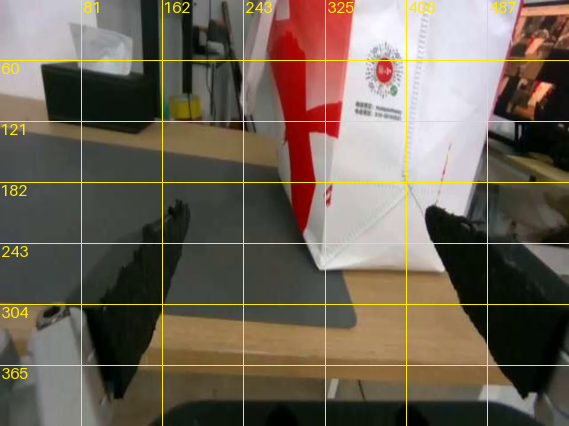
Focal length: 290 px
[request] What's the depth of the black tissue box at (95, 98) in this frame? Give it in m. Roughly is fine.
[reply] About 0.65 m.
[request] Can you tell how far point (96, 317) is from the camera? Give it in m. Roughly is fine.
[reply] About 0.07 m.
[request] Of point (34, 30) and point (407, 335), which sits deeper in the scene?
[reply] Point (34, 30).
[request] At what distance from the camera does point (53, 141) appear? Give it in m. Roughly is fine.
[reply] About 0.57 m.
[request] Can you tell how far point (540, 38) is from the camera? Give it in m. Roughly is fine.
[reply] About 1.15 m.
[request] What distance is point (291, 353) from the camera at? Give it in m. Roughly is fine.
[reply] About 0.28 m.
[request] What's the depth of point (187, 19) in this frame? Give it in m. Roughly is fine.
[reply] About 1.28 m.
